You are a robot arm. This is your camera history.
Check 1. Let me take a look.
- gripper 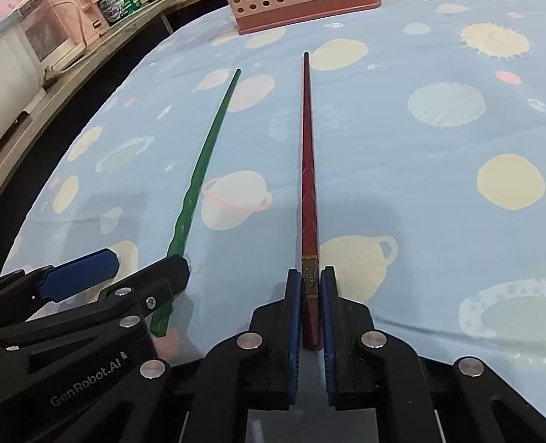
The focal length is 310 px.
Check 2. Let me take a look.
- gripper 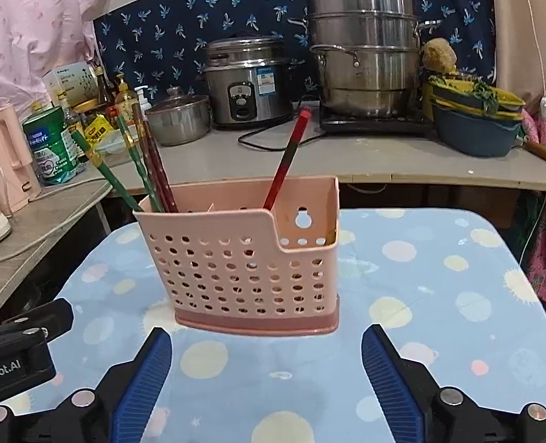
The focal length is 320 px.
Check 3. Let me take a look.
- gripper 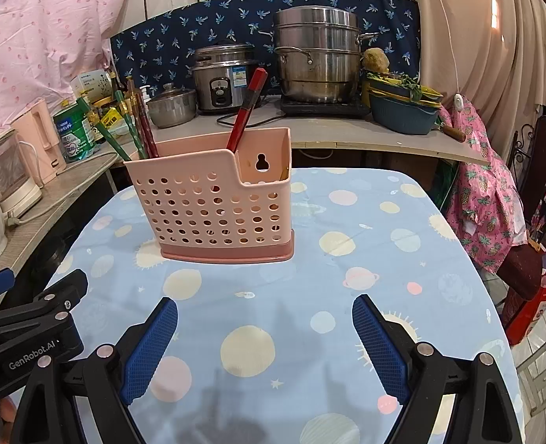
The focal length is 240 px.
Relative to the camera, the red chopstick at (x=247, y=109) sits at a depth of 19.8 cm.
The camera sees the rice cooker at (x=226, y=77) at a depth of 70.1 cm.
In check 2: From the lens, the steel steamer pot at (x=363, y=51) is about 62.5 cm away.
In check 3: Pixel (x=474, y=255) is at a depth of 65.9 cm.
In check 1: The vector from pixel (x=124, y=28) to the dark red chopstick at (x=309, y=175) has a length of 56.1 cm.
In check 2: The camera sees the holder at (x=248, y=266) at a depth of 28.5 cm.
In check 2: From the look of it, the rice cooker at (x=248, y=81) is 79.3 cm from the camera.
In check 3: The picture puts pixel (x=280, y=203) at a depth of 25.3 cm.
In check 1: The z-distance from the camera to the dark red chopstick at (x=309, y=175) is 16.0 cm.
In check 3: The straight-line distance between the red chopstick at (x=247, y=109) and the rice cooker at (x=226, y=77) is 64.7 cm.
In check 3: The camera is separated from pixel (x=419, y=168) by 65.1 cm.
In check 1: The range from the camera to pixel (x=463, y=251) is 11.0 cm.
